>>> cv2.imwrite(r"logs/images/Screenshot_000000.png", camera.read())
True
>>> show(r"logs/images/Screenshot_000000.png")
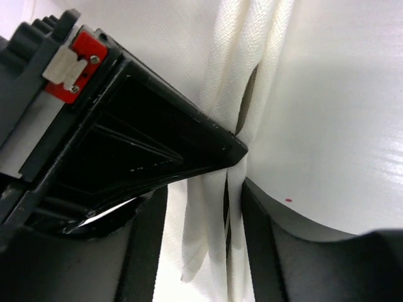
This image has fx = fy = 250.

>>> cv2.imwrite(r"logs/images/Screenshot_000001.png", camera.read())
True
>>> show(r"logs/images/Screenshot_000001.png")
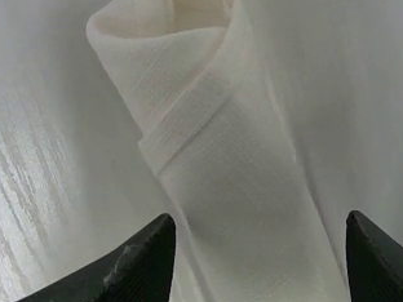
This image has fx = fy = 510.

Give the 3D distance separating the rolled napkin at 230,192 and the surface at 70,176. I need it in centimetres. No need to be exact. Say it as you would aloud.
five centimetres
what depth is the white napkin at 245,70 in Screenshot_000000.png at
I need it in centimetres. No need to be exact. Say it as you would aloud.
twelve centimetres
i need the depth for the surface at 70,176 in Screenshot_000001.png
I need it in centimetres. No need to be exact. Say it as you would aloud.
seventeen centimetres
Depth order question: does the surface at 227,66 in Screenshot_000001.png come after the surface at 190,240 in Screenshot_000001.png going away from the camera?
no
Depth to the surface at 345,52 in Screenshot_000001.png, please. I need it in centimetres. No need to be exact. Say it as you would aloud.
eighteen centimetres
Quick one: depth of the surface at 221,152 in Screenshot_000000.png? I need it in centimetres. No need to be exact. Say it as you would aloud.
twelve centimetres
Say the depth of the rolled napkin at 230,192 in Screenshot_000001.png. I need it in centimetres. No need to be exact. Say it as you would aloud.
seventeen centimetres
